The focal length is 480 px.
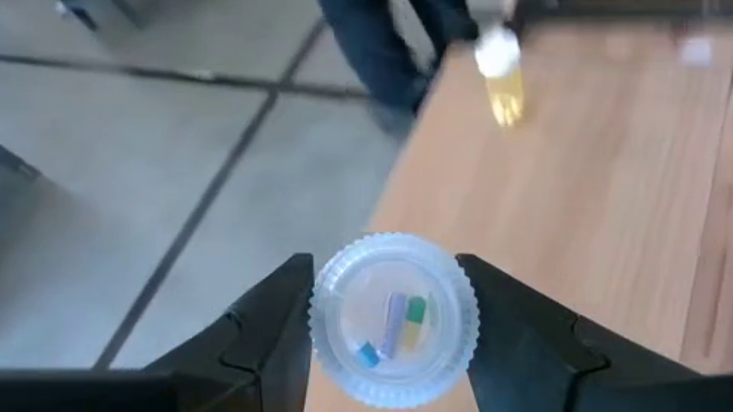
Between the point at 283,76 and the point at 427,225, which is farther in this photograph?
the point at 283,76

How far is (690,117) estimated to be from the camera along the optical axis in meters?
0.300

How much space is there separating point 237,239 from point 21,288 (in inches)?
42.87

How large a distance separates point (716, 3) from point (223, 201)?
1683 mm

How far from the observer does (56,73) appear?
9.690ft

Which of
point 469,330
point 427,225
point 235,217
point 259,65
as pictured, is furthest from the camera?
point 259,65

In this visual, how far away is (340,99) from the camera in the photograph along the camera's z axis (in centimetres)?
187.3

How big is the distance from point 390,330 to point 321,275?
16 millimetres

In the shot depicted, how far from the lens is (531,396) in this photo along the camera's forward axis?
2.85 inches

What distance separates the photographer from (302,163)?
177.1 cm

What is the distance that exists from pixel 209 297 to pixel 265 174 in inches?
19.54

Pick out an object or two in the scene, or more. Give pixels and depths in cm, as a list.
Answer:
- white cap (393, 322): 8.9 cm

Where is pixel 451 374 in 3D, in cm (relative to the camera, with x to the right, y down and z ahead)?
(1.6, 3.1, 8.9)

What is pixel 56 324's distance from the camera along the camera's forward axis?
180.1cm

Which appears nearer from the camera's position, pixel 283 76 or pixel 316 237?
pixel 316 237

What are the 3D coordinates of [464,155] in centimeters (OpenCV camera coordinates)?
(7.0, -3.6, 34.7)

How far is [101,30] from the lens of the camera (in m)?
3.061

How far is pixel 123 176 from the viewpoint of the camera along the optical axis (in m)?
2.139
